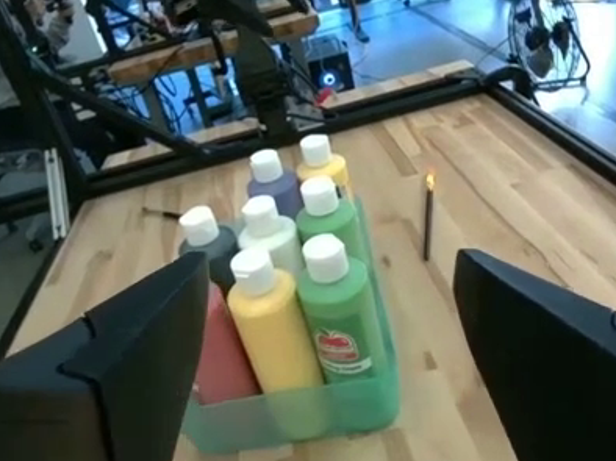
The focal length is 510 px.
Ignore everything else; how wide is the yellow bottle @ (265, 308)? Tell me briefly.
Somewhere near 0.045 metres.
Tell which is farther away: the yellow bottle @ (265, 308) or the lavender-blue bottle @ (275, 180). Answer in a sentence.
The more distant is the lavender-blue bottle.
